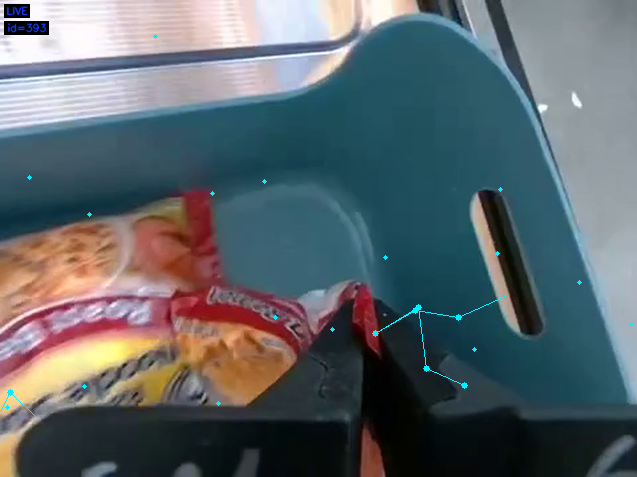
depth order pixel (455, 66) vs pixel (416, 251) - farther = pixel (416, 251)
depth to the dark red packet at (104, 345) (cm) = 15.7
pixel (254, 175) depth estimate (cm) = 22.3
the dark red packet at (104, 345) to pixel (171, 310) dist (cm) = 2.6
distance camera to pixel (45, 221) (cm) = 19.4
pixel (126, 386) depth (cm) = 15.6
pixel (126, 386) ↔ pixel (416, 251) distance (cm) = 13.9
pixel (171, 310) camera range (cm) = 17.1
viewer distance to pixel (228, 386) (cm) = 16.6
